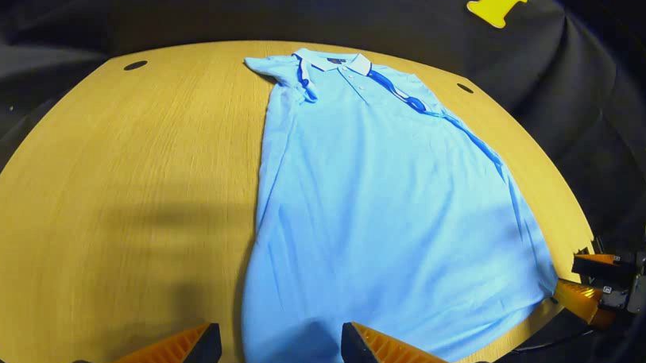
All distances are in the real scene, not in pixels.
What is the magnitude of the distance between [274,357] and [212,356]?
4.3 centimetres

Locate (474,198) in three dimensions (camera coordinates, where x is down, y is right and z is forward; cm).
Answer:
(1.6, 18.5, 27.3)

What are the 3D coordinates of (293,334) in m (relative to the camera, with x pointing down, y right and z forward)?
(0.111, -0.016, 0.138)

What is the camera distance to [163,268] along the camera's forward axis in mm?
150

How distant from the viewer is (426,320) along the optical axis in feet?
0.528

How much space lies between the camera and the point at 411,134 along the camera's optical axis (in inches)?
13.29

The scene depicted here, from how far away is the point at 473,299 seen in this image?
17.9 cm

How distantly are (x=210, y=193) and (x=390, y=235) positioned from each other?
0.527ft

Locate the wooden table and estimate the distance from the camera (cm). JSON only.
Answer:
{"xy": [111, 202], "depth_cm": 17.7}

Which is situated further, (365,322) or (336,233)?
(336,233)

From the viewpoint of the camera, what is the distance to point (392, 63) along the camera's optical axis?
603 mm

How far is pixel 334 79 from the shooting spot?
16.63 inches

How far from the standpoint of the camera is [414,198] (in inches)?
9.83

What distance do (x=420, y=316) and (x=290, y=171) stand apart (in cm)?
18.3

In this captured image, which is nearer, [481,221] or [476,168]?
[481,221]

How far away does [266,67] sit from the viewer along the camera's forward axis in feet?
1.336

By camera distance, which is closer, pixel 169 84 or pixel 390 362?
pixel 390 362

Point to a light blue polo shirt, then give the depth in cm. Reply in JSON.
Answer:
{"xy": [381, 218], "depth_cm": 22.3}

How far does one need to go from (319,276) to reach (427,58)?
2.613ft
